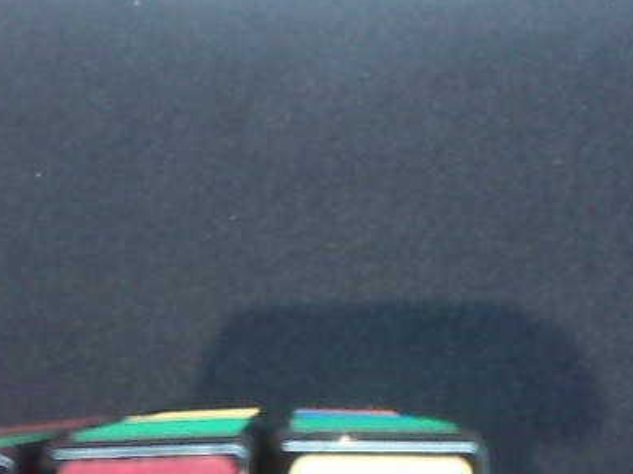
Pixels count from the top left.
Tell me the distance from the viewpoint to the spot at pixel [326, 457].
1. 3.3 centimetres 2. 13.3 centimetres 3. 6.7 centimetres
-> 3. 6.7 centimetres
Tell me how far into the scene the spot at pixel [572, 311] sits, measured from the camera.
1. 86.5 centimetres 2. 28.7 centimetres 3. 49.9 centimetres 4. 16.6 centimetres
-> 4. 16.6 centimetres
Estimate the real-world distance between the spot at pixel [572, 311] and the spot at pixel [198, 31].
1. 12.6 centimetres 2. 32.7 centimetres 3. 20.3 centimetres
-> 1. 12.6 centimetres
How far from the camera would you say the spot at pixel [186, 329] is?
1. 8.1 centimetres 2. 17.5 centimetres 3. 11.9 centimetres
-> 2. 17.5 centimetres
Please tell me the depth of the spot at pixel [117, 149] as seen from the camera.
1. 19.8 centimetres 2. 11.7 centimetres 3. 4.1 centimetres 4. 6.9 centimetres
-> 1. 19.8 centimetres
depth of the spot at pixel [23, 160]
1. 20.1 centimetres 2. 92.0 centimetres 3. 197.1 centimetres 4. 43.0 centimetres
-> 1. 20.1 centimetres
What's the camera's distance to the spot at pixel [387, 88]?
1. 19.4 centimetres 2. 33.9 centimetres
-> 1. 19.4 centimetres
